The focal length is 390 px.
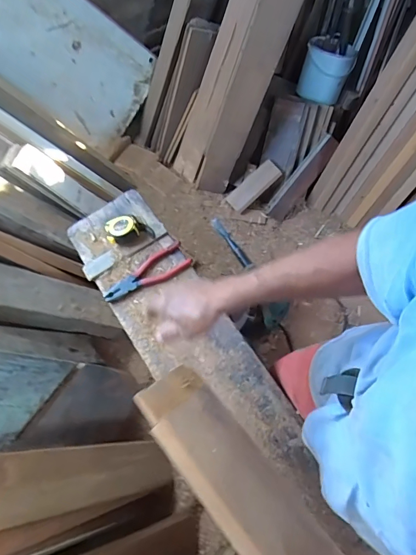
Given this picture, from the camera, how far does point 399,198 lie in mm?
1329

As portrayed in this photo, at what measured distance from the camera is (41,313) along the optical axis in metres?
1.027

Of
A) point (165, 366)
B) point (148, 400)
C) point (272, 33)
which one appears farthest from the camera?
point (272, 33)

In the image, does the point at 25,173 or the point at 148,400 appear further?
the point at 25,173

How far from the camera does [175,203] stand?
1451 millimetres

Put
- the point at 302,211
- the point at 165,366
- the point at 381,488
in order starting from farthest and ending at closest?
the point at 302,211, the point at 165,366, the point at 381,488

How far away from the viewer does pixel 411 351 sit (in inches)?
12.29

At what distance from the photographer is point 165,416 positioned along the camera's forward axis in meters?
0.572

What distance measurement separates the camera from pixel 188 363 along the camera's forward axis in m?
0.789

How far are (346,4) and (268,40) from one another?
0.364 meters

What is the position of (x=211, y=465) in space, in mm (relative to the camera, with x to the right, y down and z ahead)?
(7, 249, 554)

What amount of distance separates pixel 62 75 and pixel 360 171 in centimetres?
104.1

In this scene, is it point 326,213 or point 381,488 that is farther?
point 326,213

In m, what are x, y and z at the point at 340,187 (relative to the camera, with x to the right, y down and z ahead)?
(0.498, -0.340, 1.425)

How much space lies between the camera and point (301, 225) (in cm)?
150.2

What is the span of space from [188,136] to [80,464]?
3.408ft

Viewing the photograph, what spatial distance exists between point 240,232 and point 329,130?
0.489 meters

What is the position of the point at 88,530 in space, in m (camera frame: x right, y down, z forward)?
(-0.248, 0.526, 0.897)

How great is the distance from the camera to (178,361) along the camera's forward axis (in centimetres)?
78.6

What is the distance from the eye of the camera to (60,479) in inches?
32.54

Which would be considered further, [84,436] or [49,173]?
[49,173]

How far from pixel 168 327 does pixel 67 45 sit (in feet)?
3.388

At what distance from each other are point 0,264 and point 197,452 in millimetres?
697
